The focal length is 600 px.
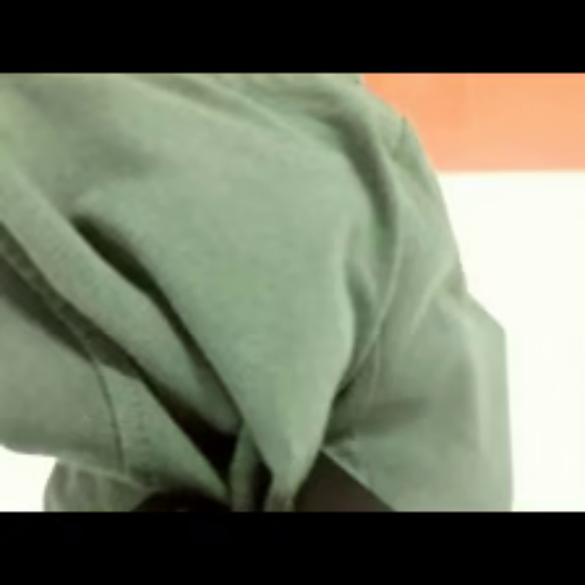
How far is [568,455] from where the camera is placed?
1.670 ft

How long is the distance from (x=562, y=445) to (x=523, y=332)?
102 millimetres

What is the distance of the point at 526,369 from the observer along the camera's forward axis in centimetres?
53.5

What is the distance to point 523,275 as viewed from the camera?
553mm

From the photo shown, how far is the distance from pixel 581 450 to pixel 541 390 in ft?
0.19

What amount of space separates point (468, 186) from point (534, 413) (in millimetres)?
230

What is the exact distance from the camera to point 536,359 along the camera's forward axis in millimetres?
537

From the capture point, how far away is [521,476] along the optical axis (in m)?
0.51

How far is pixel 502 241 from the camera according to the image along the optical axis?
1.887 ft

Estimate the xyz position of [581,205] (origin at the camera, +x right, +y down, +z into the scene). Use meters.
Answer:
(0.315, -0.116, 0.580)

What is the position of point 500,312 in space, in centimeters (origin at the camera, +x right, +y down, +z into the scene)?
(22.7, -1.2, 55.3)

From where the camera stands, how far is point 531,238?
1.882ft

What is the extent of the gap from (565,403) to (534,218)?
181 millimetres

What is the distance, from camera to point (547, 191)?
23.18 inches

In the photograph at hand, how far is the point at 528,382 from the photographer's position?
1.742ft

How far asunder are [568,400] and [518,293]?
0.10m

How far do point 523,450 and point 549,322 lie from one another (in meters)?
0.12

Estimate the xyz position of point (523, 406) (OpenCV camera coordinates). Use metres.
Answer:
(0.236, 0.071, 0.525)
